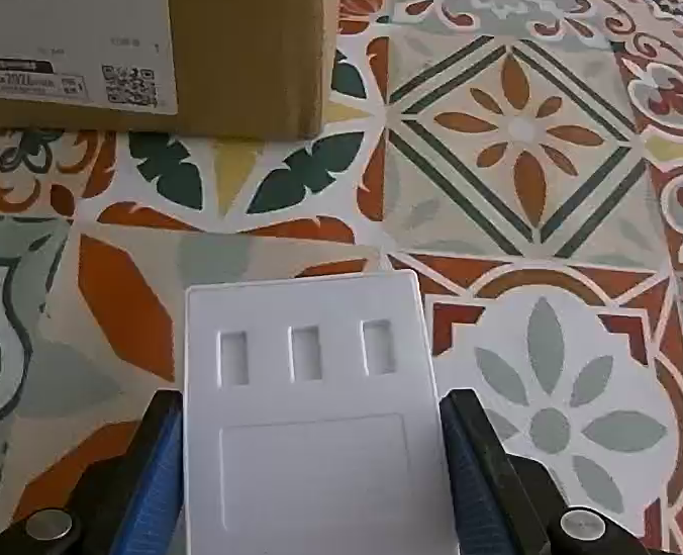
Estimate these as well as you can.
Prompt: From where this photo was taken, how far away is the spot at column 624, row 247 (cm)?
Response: approximately 17.8 cm

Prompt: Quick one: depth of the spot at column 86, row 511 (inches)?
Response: approximately 3.3 in

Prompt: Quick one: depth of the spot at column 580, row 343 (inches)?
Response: approximately 6.4 in

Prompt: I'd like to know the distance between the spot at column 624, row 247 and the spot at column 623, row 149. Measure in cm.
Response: approximately 4.2 cm

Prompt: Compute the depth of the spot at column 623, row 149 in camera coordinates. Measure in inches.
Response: approximately 7.8 in

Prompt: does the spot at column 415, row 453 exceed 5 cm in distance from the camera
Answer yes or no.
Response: yes

